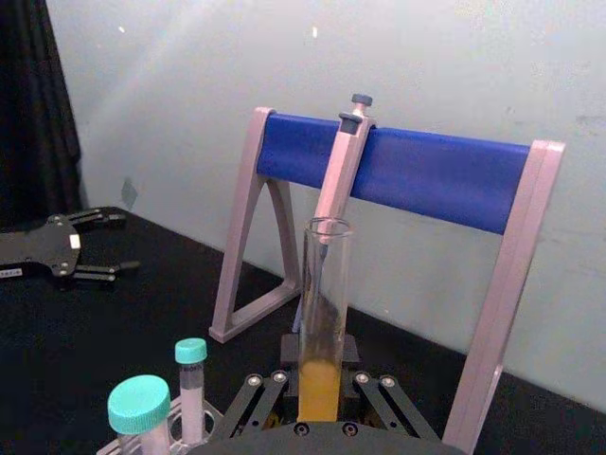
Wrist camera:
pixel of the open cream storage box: no open cream storage box in view
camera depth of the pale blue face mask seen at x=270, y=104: not in the image
